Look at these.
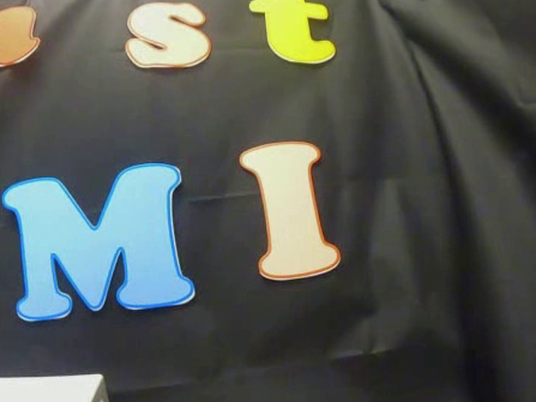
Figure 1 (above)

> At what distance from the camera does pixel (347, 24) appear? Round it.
about 92 centimetres
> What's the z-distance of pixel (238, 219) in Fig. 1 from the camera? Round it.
about 72 centimetres
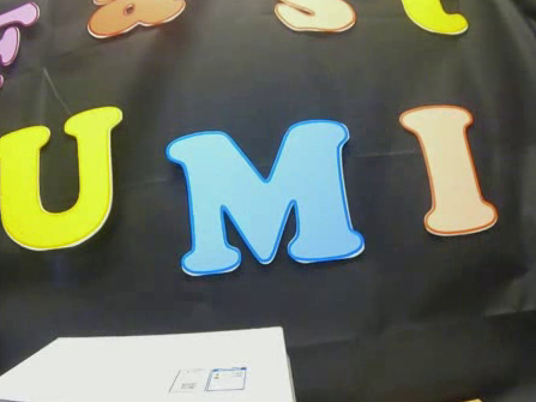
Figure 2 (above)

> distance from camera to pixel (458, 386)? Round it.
about 64 centimetres
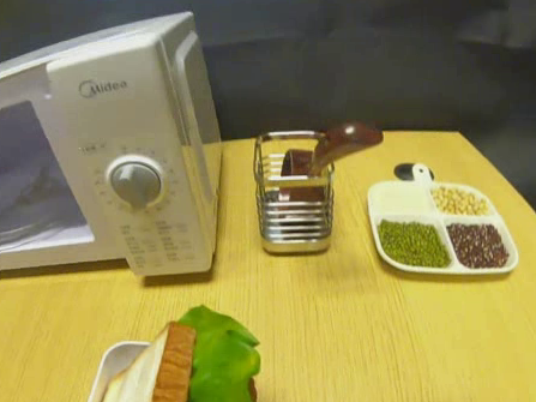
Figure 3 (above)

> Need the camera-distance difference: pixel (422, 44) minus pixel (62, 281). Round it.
about 17 centimetres
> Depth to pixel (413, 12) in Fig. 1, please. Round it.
about 84 centimetres
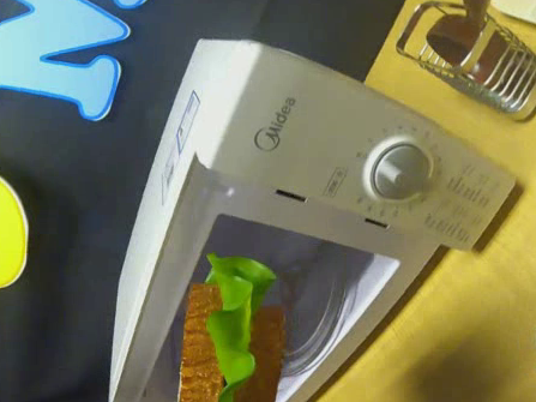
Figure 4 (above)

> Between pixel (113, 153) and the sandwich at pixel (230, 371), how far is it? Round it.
about 51 centimetres
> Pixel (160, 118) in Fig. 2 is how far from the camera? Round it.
about 73 centimetres
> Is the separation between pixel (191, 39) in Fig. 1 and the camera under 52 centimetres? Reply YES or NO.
NO
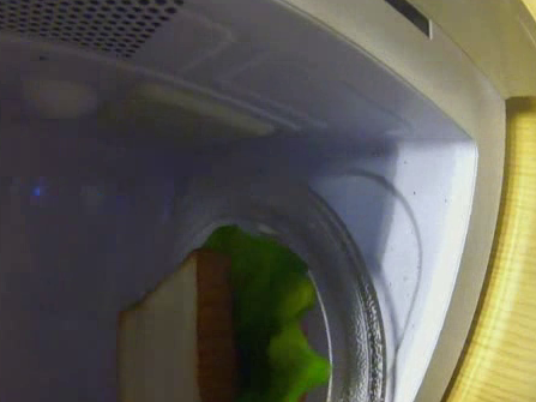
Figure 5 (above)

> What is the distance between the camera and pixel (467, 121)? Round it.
about 12 centimetres
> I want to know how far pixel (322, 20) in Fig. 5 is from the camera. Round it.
about 8 centimetres
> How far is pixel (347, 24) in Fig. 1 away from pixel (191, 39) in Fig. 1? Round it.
about 42 centimetres
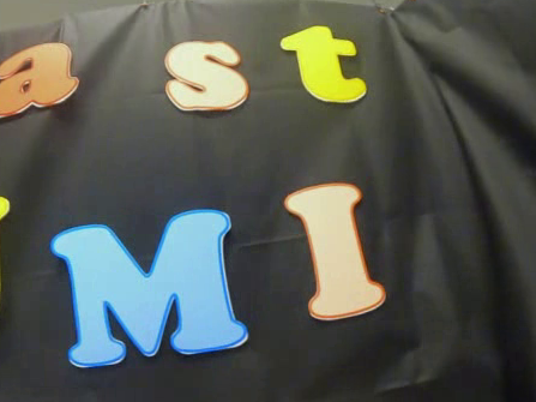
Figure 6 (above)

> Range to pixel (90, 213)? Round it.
about 68 centimetres
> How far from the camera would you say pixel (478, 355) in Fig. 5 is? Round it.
about 16 centimetres
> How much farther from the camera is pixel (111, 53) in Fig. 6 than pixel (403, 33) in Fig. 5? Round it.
71 centimetres
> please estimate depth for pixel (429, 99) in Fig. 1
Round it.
about 83 centimetres
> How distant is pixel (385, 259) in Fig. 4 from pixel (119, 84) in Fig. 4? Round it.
about 43 centimetres
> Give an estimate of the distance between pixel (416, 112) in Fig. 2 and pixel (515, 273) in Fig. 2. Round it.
about 43 centimetres
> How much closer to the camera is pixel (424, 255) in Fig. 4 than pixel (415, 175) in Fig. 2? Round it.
41 centimetres
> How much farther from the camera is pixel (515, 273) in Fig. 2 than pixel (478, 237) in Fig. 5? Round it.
55 centimetres
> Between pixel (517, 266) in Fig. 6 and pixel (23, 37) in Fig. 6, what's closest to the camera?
pixel (517, 266) in Fig. 6
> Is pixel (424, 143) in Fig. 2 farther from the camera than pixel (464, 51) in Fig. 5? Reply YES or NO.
YES
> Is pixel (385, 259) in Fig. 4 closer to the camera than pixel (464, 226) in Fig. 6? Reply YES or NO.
YES
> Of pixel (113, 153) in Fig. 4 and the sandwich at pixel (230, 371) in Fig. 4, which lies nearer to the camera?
the sandwich at pixel (230, 371) in Fig. 4
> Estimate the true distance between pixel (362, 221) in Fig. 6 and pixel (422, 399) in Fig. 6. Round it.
about 46 centimetres
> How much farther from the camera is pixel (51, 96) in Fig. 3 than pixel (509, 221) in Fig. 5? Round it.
8 centimetres
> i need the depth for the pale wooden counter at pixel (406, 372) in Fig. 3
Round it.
about 26 centimetres
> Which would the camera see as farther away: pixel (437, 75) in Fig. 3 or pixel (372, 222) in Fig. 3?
pixel (437, 75) in Fig. 3
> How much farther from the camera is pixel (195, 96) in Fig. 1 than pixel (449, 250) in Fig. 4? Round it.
42 centimetres
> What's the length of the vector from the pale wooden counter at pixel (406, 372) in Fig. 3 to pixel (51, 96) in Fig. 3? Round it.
about 37 centimetres
